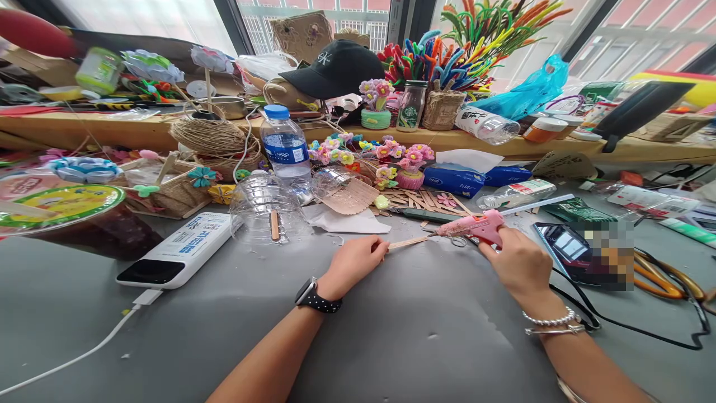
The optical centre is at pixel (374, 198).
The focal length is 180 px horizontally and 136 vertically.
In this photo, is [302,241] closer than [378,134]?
Yes

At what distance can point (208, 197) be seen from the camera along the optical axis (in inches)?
14.04

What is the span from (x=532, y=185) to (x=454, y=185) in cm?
17.5

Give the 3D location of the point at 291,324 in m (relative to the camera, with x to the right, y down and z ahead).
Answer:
(-0.090, 0.182, 0.193)

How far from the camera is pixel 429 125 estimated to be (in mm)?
447

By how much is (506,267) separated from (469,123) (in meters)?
0.399

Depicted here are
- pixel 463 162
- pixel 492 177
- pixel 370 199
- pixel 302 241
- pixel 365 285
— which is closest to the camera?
pixel 365 285

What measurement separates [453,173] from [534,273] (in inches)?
11.31

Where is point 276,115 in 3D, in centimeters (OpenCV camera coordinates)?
(-13.9, -16.0, 25.5)

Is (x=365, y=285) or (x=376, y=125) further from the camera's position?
(x=376, y=125)

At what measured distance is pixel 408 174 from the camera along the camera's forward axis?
430 millimetres

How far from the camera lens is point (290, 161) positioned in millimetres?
324

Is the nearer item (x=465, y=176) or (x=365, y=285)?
(x=365, y=285)

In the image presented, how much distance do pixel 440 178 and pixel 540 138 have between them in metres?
0.259

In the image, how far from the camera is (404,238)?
12.93 inches

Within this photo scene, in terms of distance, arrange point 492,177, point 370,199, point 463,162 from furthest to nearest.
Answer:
1. point 492,177
2. point 463,162
3. point 370,199

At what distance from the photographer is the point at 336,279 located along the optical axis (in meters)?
0.211

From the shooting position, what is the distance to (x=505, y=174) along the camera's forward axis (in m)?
0.465

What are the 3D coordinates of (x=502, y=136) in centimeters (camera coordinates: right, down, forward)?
(27.7, -17.8, 38.1)

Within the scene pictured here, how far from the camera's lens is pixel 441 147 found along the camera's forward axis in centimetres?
45.4

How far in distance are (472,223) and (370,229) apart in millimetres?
174

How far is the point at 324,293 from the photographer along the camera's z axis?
200mm

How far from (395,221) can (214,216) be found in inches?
12.83
